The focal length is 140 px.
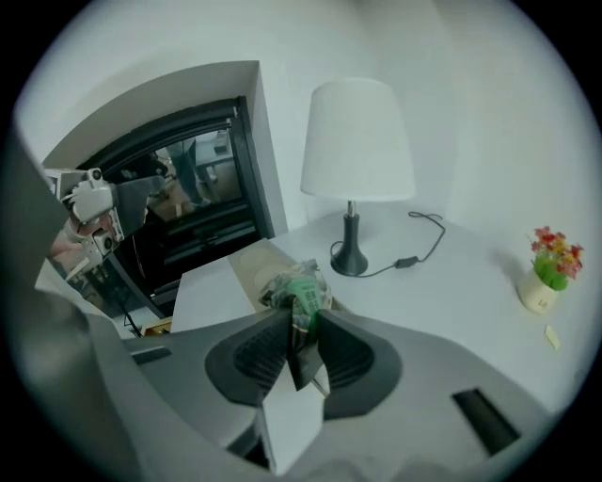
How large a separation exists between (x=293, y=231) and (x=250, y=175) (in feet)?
1.266

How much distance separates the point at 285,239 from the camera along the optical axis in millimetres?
511

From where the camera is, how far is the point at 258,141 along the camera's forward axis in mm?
527

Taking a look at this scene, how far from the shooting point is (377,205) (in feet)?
2.176

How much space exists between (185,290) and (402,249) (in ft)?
2.147

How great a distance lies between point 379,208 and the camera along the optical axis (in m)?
0.632

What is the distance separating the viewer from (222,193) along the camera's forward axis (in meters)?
1.250

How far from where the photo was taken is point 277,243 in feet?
1.629

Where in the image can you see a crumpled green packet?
[299, 295]

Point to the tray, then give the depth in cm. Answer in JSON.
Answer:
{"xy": [246, 268], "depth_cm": 29.1}

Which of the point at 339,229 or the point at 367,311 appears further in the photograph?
the point at 339,229

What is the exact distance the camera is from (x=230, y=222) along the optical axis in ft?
3.989

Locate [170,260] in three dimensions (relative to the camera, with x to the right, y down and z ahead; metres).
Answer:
(-1.049, 0.176, 0.886)

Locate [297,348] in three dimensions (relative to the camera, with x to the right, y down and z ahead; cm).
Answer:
(-0.4, 9.2, 10.1)

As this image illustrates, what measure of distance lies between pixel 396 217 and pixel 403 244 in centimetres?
19.6

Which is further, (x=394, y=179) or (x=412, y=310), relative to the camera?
(x=412, y=310)

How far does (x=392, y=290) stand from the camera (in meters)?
0.269

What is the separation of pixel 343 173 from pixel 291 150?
1.167 ft

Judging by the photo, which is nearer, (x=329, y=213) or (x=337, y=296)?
(x=337, y=296)
